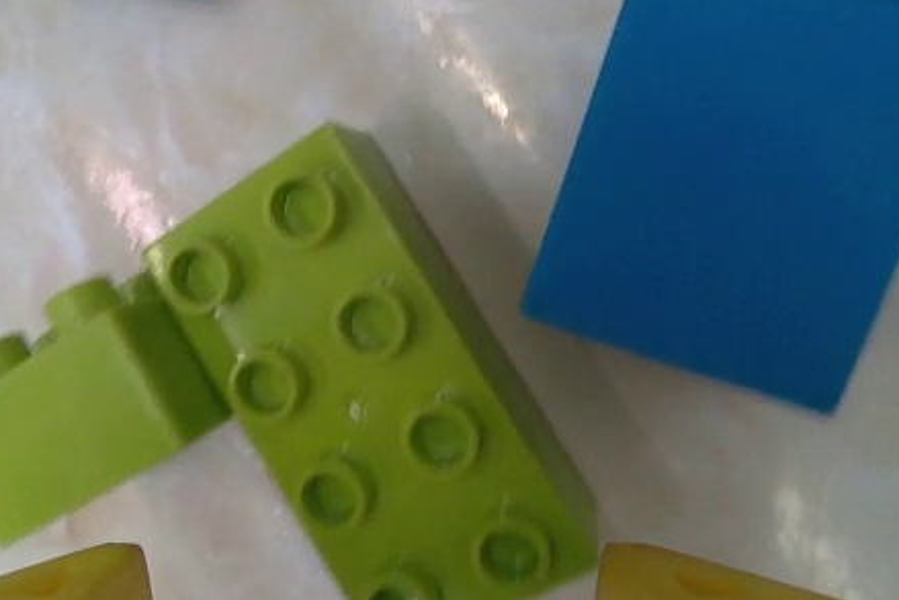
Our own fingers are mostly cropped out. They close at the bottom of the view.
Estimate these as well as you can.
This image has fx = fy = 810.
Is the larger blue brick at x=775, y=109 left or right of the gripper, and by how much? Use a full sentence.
Measured left/right from the fingertips, the larger blue brick at x=775, y=109 sits 0.037 meters to the right.
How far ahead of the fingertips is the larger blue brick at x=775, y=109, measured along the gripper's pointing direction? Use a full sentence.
The fingertips would come level with the larger blue brick at x=775, y=109 after a forward move of 0.005 meters.
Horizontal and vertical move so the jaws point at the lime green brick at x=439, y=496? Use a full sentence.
Pointing the fingers straight at the lime green brick at x=439, y=496 calls for a shift of 0.008 meters to the right and 0.007 meters up.
